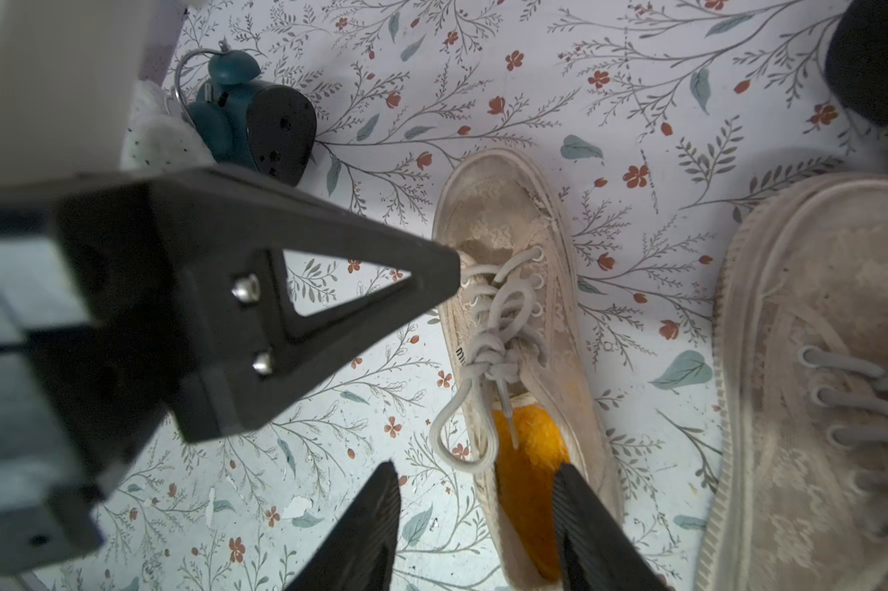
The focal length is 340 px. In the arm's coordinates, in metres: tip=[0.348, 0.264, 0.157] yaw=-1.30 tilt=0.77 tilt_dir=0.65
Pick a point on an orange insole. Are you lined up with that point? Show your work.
Orange insole: pixel (524, 455)
Going straight down, the gripper lands at: (532, 440)
Offset right in the picture ≈ -0.004 m
Offset up in the picture ≈ -0.007 m
Picture right, in the arm's axes = (cos(yaw), sin(yaw)) = (cos(-1.30), sin(-1.30)) = (0.267, -0.964)
Picture up, in the arm's axes = (-sin(yaw), cos(yaw)) = (0.964, 0.267)
Move = offset right × picture right + offset up × picture up = -0.004 × (0.267, -0.964) + (-0.007) × (0.964, 0.267) = (-0.008, 0.002) m
Goal = tip + move = (0.348, 0.264) + (-0.008, 0.002) = (0.340, 0.266) m
Length of the move = √((-0.008)² + 0.002²) = 0.008 m
Lined up (within 0.02 m)? 0.008 < 0.02, so yes
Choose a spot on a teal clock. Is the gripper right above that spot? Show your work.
Teal clock: pixel (228, 119)
Going straight down, the gripper lands at: (532, 440)
Offset right in the picture ≈ -0.233 m
Offset up in the picture ≈ 0.216 m
Picture right, in the arm's axes = (cos(yaw), sin(yaw)) = (cos(-1.30), sin(-1.30)) = (0.267, -0.964)
Picture up, in the arm's axes = (-sin(yaw), cos(yaw)) = (0.964, 0.267)
Move = offset right × picture right + offset up × picture up = -0.233 × (0.267, -0.964) + 0.216 × (0.964, 0.267) = (0.146, 0.282) m
Goal = tip + move = (0.348, 0.264) + (0.146, 0.282) = (0.494, 0.546) m
Length of the move = √(0.146² + 0.282²) = 0.318 m
Lined up (within 0.02 m)? 0.318 ≥ 0.02, so no
